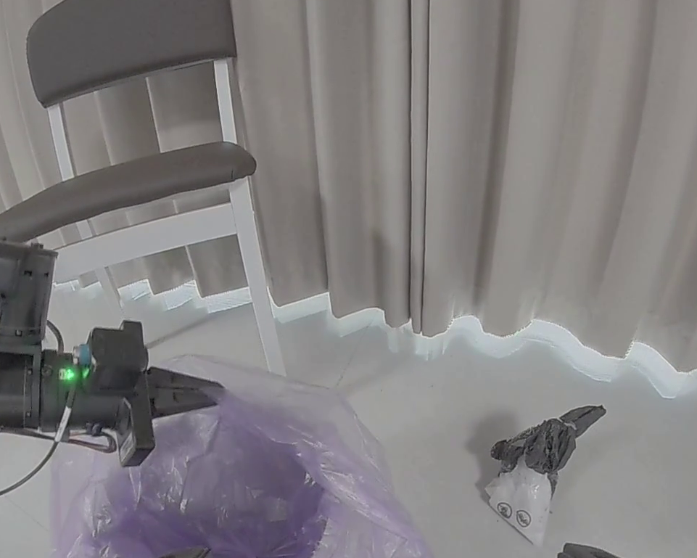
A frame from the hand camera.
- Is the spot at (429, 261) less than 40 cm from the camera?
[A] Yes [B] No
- B
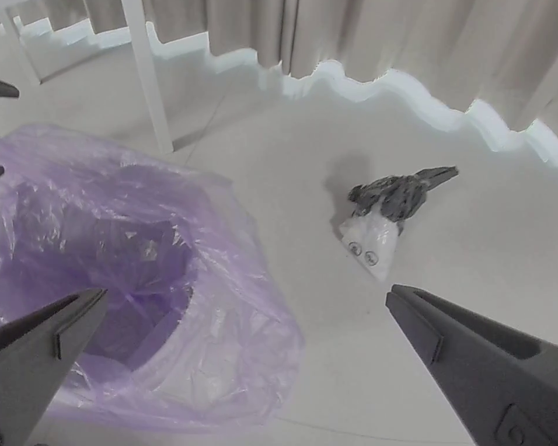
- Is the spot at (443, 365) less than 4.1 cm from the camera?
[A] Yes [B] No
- B
